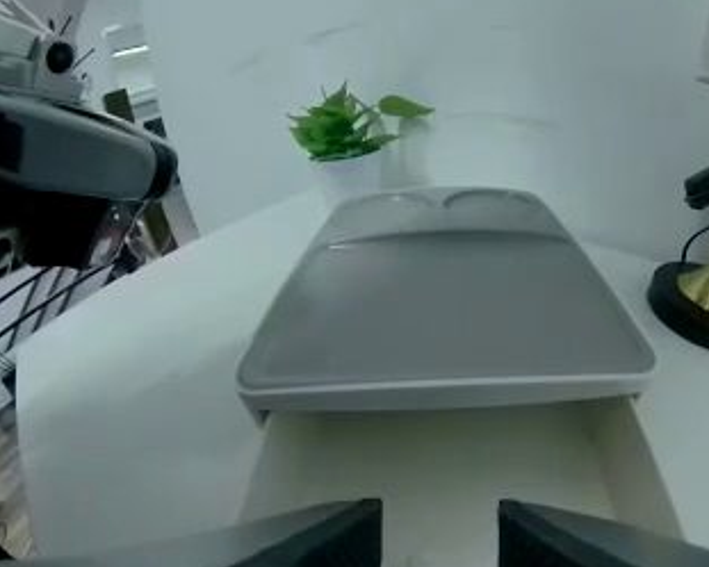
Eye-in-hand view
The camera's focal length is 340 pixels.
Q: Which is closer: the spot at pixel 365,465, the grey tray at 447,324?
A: grey tray at 447,324
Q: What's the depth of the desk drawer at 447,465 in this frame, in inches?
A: 7.3
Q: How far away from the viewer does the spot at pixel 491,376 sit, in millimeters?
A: 129
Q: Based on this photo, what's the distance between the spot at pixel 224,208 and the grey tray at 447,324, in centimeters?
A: 113.6
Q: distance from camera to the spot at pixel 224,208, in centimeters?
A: 116.0
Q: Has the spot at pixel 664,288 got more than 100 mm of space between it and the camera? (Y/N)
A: Y.
